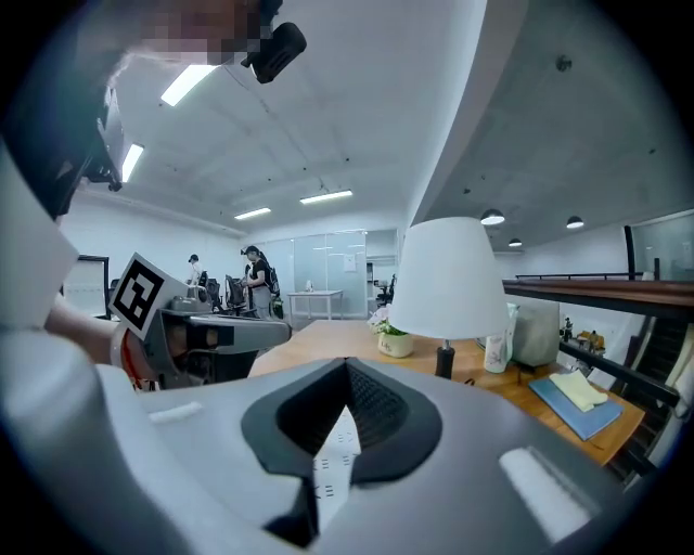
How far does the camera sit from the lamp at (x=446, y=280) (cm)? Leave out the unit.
19.4
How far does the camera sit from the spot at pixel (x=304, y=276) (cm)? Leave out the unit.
449.6
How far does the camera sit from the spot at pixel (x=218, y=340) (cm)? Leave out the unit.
12.1
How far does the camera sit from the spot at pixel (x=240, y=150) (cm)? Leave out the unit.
248.7
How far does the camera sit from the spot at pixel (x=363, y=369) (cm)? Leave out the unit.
9.1
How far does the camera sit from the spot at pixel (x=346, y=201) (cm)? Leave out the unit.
447.7
